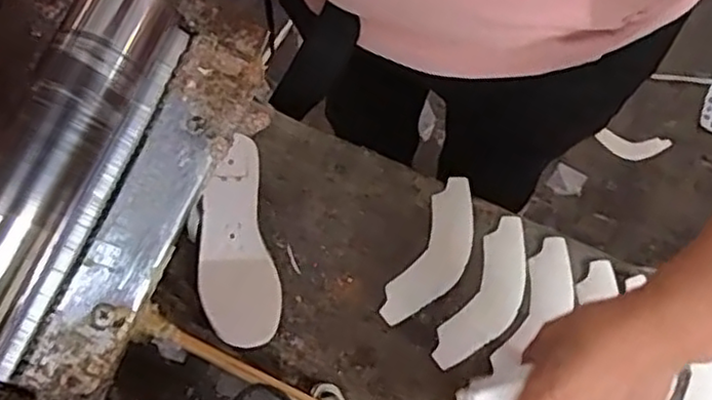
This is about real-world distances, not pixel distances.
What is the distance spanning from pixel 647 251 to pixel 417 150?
18.95 inches

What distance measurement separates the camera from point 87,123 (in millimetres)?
267

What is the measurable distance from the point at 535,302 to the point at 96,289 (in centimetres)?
31.6

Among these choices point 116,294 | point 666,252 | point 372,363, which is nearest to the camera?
point 116,294

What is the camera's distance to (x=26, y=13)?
0.32 metres

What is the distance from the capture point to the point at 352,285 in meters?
0.50

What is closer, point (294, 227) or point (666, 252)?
point (294, 227)

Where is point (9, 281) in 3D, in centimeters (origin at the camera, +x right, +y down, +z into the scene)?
(-12.7, 3.0, 25.3)

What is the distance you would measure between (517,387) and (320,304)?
0.519 ft

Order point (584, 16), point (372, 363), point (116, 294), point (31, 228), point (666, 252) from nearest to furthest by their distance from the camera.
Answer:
point (31, 228)
point (116, 294)
point (584, 16)
point (372, 363)
point (666, 252)

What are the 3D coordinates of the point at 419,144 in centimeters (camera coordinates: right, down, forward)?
(9.4, -8.3, 102.2)

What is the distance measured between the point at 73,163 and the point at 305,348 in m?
0.26

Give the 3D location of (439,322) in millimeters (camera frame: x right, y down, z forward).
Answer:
(60, 88, 493)

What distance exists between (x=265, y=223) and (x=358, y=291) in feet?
0.28

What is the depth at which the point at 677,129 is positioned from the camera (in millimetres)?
1261

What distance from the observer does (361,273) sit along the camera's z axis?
49.7 cm

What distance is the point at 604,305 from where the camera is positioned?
37.9 cm

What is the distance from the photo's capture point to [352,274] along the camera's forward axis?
0.50 meters

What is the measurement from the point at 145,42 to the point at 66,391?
144 millimetres

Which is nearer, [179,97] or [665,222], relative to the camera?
[179,97]

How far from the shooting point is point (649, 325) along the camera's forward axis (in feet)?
1.16

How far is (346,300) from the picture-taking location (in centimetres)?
49.5

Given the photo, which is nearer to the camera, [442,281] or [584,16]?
[584,16]
